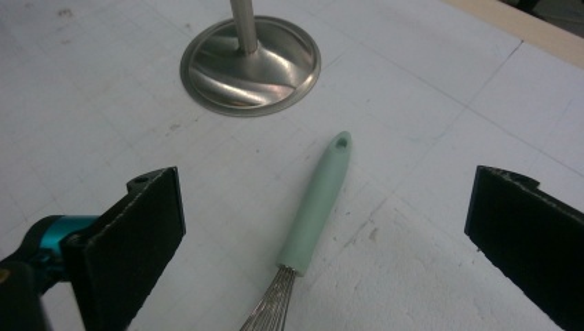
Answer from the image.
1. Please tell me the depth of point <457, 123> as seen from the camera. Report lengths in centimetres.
Roughly 27.5 cm from the viewpoint.
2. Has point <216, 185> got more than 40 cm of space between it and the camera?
No.
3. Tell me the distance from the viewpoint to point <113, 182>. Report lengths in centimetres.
I'd say 24.9 cm.
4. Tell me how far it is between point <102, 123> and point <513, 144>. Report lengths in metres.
Close to 0.374 m.
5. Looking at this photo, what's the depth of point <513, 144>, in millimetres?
I'd estimate 264 mm.
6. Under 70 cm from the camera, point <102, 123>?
Yes.
